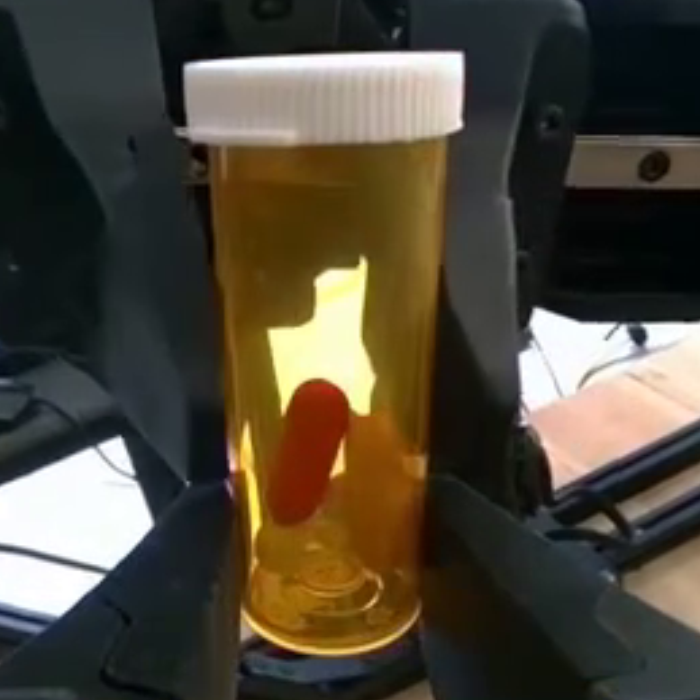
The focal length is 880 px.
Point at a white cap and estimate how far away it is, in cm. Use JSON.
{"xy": [366, 95], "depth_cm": 7.8}
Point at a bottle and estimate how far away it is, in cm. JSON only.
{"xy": [322, 128], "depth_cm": 7.9}
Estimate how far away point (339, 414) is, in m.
0.090
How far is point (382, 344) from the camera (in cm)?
8.8
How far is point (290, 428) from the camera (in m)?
0.091
